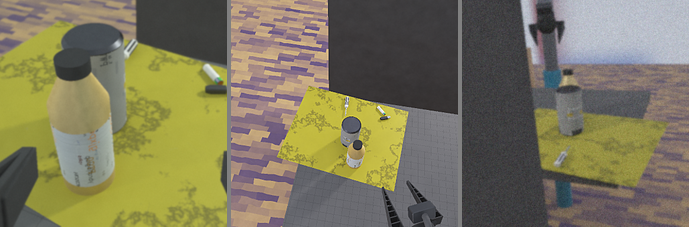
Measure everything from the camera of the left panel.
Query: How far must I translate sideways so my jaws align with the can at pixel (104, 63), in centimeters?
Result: 2.8 cm left, roughly.
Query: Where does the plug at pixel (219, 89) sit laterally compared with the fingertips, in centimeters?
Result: About 11.9 cm right, I think.
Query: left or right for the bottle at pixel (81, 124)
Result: I'm going with left.
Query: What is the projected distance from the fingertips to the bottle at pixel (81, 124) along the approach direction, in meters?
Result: Approximately 0.161 m.
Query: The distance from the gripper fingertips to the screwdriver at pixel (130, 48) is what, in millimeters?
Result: approx 442 mm
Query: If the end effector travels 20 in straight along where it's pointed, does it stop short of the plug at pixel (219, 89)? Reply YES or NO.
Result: NO.
